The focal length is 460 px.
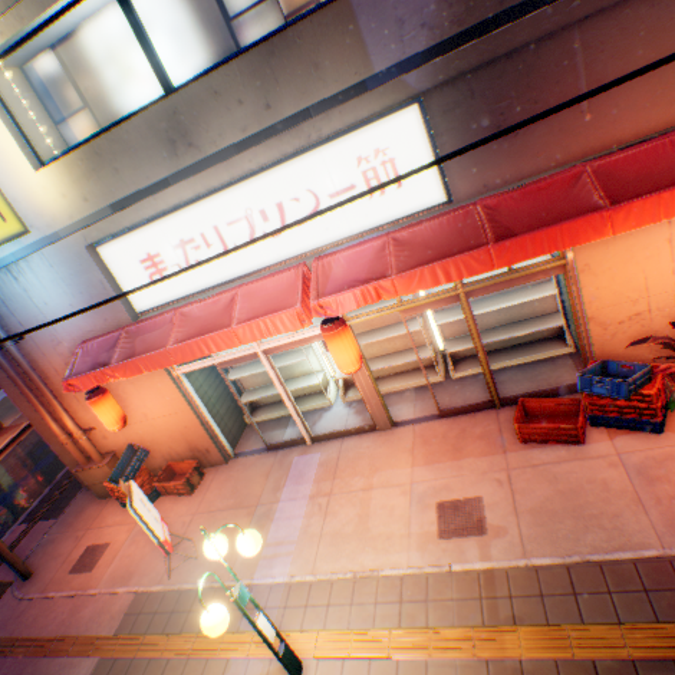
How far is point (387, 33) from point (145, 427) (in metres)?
8.77

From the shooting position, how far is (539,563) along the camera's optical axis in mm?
5834

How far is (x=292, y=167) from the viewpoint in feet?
22.8

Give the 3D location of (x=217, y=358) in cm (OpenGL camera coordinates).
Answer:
(-240, -41, -900)

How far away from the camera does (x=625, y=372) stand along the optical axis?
708 cm

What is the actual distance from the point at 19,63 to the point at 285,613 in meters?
9.67

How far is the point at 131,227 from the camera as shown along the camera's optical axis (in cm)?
795

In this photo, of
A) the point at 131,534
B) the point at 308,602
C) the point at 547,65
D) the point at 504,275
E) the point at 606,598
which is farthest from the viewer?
the point at 131,534

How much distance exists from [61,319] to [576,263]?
6571 mm

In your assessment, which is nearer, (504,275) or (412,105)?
(412,105)

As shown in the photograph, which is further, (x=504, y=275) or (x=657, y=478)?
(x=504, y=275)

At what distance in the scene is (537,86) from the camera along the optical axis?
5998 millimetres

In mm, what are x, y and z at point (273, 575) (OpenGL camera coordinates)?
(-1021, -3695, -7176)

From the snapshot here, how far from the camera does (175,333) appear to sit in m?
7.76

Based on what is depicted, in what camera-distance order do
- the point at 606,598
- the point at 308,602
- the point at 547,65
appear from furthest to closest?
the point at 308,602 → the point at 547,65 → the point at 606,598

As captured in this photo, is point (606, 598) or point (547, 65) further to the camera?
point (547, 65)

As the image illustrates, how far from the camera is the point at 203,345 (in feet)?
24.4

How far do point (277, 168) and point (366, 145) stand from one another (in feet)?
4.59

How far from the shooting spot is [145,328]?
832 cm

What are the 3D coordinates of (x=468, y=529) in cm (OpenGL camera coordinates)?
(182, -268, -659)

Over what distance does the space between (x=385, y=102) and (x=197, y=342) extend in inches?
179

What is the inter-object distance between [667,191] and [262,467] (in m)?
8.09

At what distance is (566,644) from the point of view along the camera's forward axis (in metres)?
5.01
